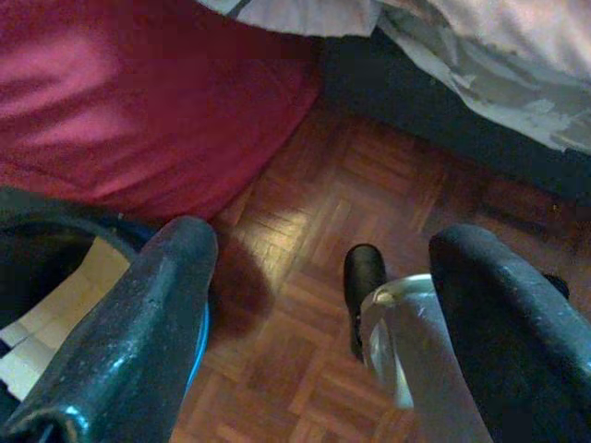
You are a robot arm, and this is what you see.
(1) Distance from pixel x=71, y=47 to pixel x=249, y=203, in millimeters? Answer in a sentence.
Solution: Measured in 3D, the distance from pixel x=249, y=203 to pixel x=71, y=47 is 423 mm.
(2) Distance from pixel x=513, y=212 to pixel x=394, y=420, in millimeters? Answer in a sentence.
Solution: Measured in 3D, the distance from pixel x=394, y=420 to pixel x=513, y=212 is 411 mm.
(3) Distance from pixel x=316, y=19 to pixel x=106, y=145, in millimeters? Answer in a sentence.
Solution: Measured in 3D, the distance from pixel x=106, y=145 to pixel x=316, y=19 is 231 mm.
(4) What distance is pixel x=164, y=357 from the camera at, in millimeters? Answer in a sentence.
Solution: The estimated depth of pixel x=164, y=357 from the camera is 63 mm.
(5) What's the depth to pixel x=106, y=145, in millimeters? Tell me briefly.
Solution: Judging by eye, pixel x=106, y=145 is 348 mm from the camera.
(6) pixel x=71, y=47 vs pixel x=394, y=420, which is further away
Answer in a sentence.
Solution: Depth comparison of pixel x=71, y=47 and pixel x=394, y=420: the farther is pixel x=394, y=420.
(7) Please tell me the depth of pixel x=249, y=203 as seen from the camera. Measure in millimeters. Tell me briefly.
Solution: The camera sees pixel x=249, y=203 at a depth of 671 mm.
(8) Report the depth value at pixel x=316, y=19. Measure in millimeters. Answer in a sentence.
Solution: From where the picture was taken, pixel x=316, y=19 is about 347 mm away.
